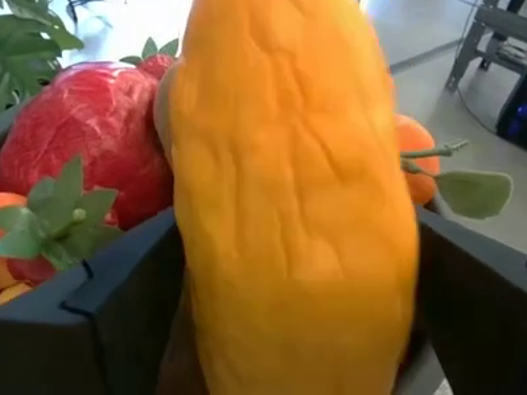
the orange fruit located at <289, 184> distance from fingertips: 0.033 m
